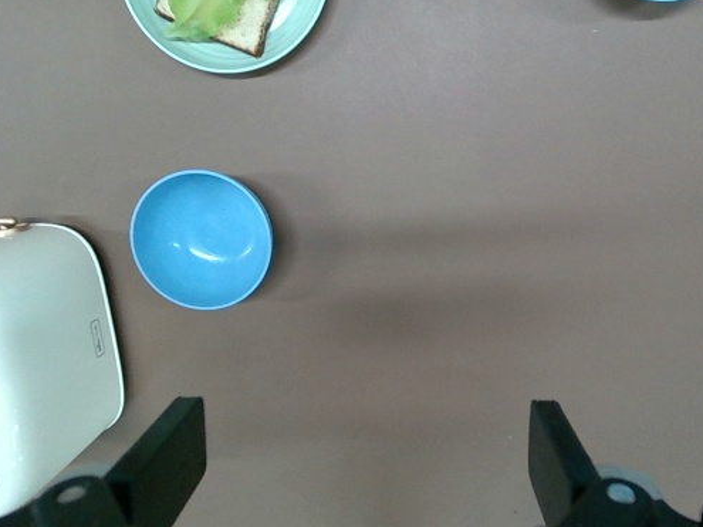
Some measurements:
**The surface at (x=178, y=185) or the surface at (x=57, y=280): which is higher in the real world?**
The surface at (x=57, y=280).

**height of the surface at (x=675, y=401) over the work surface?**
0.000 m.

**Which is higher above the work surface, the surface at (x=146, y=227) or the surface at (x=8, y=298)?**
The surface at (x=8, y=298).

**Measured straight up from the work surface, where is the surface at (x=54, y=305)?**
0.091 m.

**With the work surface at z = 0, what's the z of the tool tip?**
0.394 m.

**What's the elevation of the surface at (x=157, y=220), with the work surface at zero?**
0.040 m.

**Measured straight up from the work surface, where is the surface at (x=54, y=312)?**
0.094 m.

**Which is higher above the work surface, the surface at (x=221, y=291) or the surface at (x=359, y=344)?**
The surface at (x=221, y=291).

